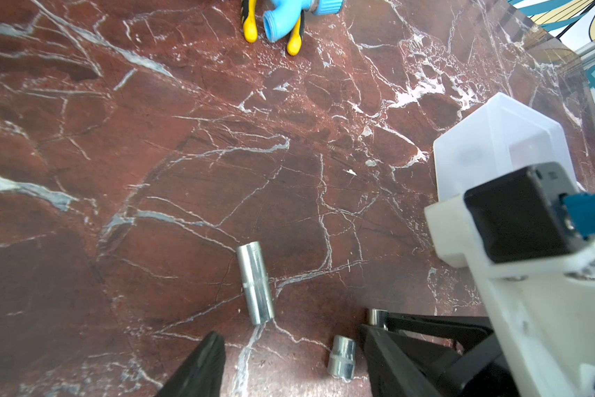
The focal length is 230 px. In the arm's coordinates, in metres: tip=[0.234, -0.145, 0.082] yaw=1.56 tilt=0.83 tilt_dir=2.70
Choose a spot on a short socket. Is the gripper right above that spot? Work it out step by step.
Short socket: pixel (341, 357)
Spot straight below the gripper: (256, 317)
Error right in the picture ≈ 0.060 m
Error up in the picture ≈ -0.028 m
Picture right, in the arm's axes = (cos(yaw), sin(yaw)) = (cos(1.56), sin(1.56)) = (0.011, 1.000)
Picture up, in the arm's axes = (-sin(yaw), cos(yaw)) = (-1.000, 0.011)
Move = error right × picture right + error up × picture up = 0.060 × (0.011, 1.000) + (-0.028) × (-1.000, 0.011) = (0.029, 0.060) m
Goal = tip + move = (0.234, -0.145) + (0.029, 0.060) = (0.263, -0.085) m
Length of the move = √(0.029² + 0.060²) = 0.067 m
Lined up (within 0.02 m)? 0.067 ≥ 0.02, so no
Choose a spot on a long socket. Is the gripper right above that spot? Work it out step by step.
Long socket: pixel (255, 283)
Spot straight below the gripper: (256, 317)
Error right in the picture ≈ -0.002 m
Error up in the picture ≈ 0.019 m
Picture right, in the arm's axes = (cos(yaw), sin(yaw)) = (cos(1.56), sin(1.56)) = (0.011, 1.000)
Picture up, in the arm's axes = (-sin(yaw), cos(yaw)) = (-1.000, 0.011)
Move = error right × picture right + error up × picture up = -0.002 × (0.011, 1.000) + 0.019 × (-1.000, 0.011) = (-0.019, -0.002) m
Goal = tip + move = (0.234, -0.145) + (-0.019, -0.002) = (0.215, -0.147) m
Length of the move = √((-0.019)² + (-0.002)²) = 0.019 m
Lined up (within 0.02 m)? 0.019 < 0.02, so yes
